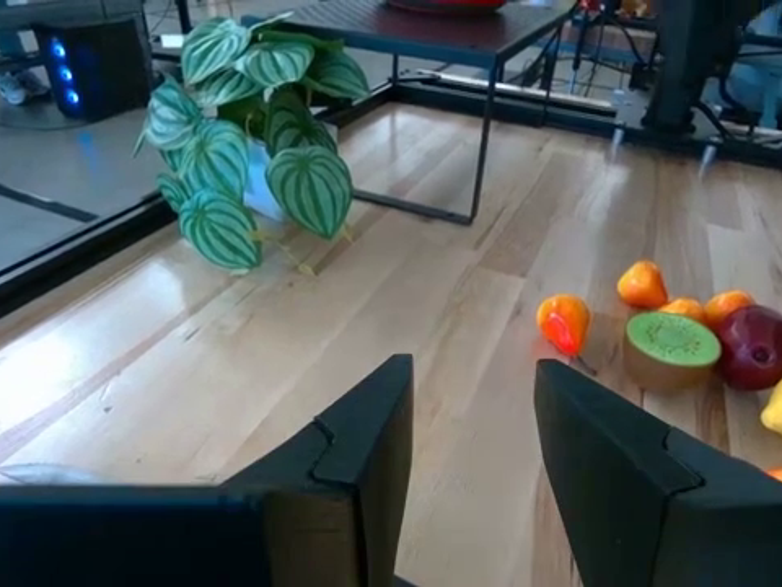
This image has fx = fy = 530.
(1) If a sideways scanning beam hits the dark red apple after the green striped leafy plant, is it travelling toward the right or left?
(A) right
(B) left
Solution: A
(2) Suppose the cut kiwi and the green striped leafy plant swapped positions. From the camera's view, which side of the green striped leafy plant would the cut kiwi sit on, right or left?
(A) right
(B) left
Solution: B
(3) To drag the cut kiwi away from the centre of the photo, which way should it be pulled, right or left?
(A) left
(B) right
Solution: B
(4) If an object at the centre and the dark red apple were listed from left to right, would the dark red apple be listed after or before the centre object?
(A) before
(B) after
Solution: B
